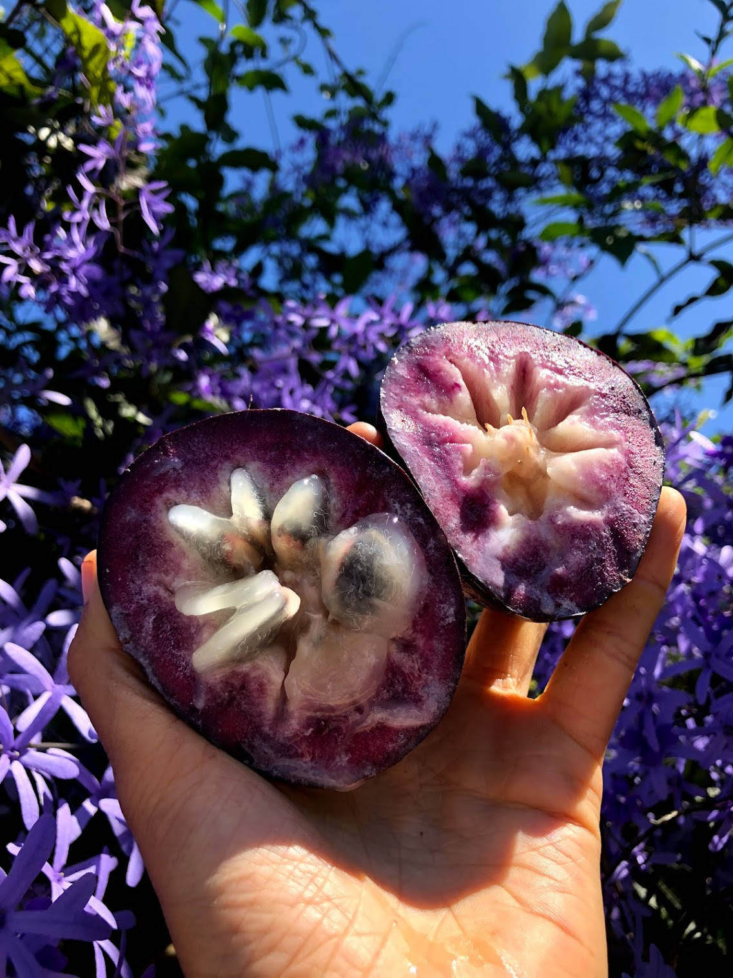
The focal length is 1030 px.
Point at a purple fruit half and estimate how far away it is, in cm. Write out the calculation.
Position in the image: (286, 595)
Edge pixels: (155, 445), (416, 741)
Apparent span = √((416 - 155)² + (741 - 445)²) = 395 px
Real span ≈ 8.2 cm
Distance = focal length · real span / apparent span = 1030 · 8.2 / 395 = 21.4 cm
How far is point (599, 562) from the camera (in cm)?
23.1
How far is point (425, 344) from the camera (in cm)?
24.7
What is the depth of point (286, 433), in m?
0.219
